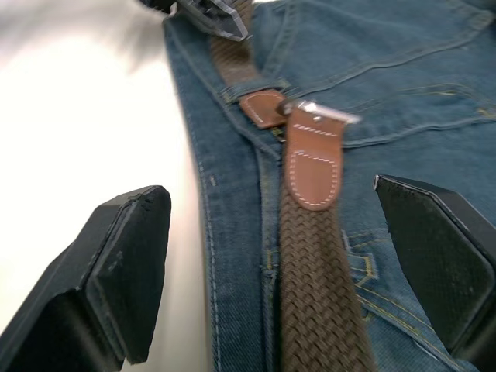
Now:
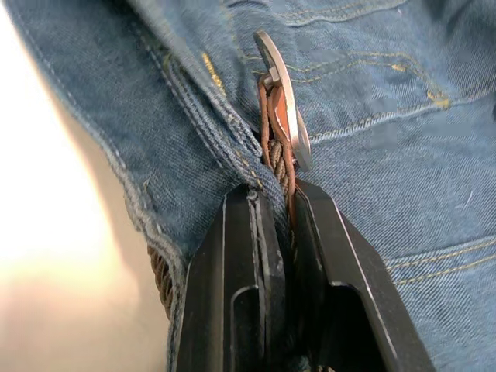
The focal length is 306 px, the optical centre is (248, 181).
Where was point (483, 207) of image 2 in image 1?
out of view
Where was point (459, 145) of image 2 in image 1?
out of view
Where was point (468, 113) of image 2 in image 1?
out of view
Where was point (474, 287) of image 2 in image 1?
out of view
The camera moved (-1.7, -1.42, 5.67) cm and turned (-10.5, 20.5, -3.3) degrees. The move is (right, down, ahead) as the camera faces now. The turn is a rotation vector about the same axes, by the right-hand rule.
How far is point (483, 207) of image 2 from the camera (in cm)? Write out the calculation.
In image 1: out of view, so can't triangulate
Depth ≈ 12.2 cm
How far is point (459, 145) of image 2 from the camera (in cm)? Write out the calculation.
In image 1: out of view, so can't triangulate
Depth ≈ 13.3 cm
